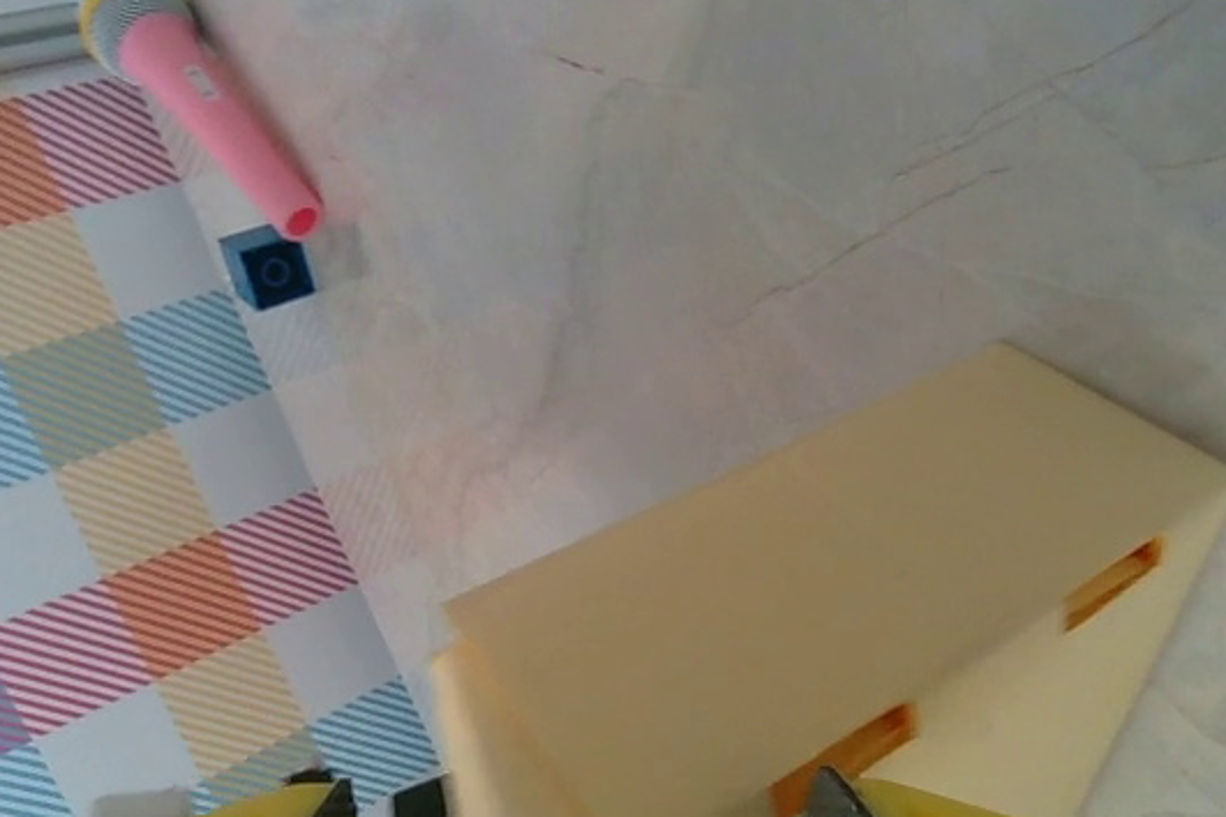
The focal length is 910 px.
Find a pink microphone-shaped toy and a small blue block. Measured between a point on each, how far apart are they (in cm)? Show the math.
Pink microphone-shaped toy: at (141, 33), depth ≈ 41.9 cm
Small blue block: at (268, 264), depth ≈ 44.7 cm
Offset across the image ≈ 11.3 cm
Depth offset = 44.7 - 41.9 = 2.8 cm
Total distance = √(offset across the image² + depth offset²) = √(11.3² + 2.8²) = 11.6 cm
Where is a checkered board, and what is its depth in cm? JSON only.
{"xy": [105, 598], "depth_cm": 67.3}
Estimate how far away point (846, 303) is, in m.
0.170
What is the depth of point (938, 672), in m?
0.104
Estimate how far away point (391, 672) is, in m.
0.766
